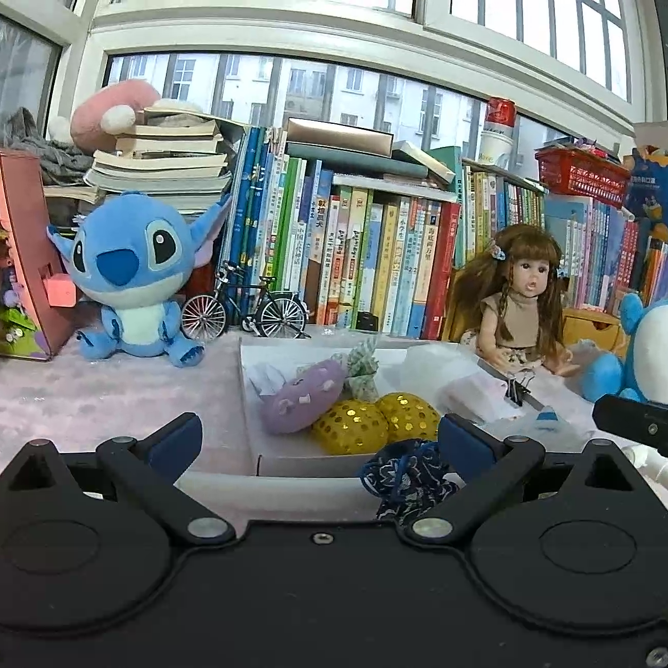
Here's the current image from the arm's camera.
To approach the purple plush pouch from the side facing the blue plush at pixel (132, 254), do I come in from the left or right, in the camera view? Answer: Left
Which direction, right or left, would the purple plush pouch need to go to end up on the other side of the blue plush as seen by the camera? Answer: Left
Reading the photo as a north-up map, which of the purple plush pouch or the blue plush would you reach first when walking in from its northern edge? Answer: The blue plush
